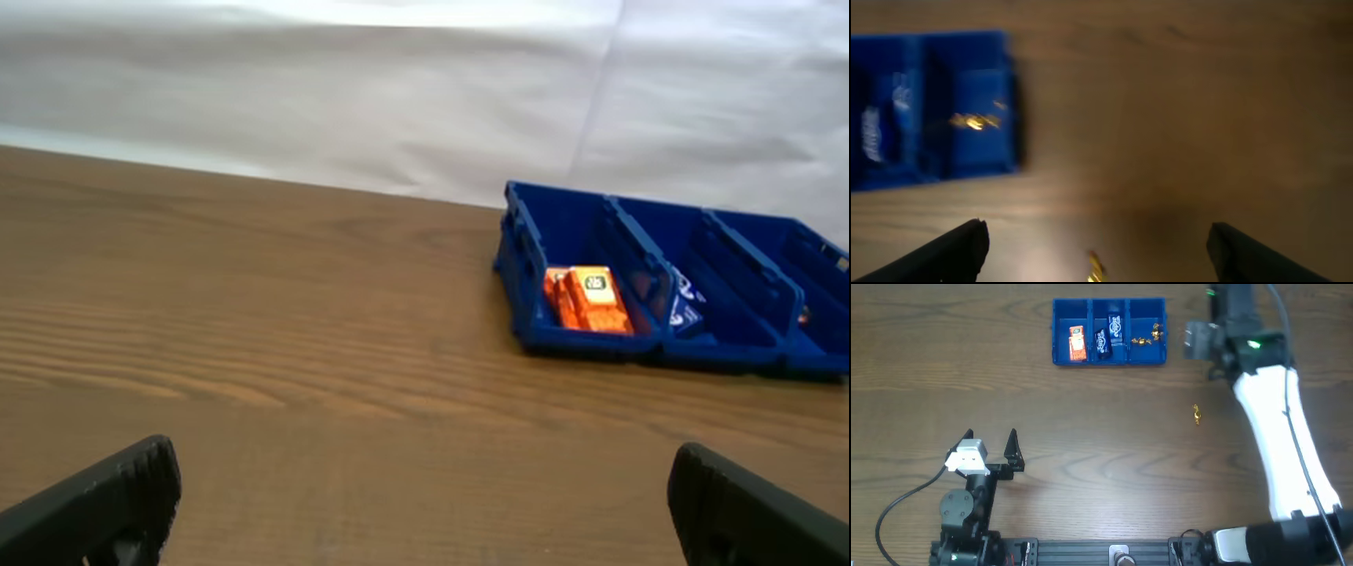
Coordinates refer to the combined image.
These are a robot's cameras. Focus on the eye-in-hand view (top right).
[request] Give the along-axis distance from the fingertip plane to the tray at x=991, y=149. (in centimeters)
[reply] About 22.0 centimeters
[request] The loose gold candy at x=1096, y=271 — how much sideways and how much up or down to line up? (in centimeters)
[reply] 0.8 centimeters to the left and 22.1 centimeters down
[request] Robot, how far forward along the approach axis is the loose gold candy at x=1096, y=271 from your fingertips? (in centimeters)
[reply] About 13.4 centimeters
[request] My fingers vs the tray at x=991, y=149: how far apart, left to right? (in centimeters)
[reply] 14.9 centimeters to the left
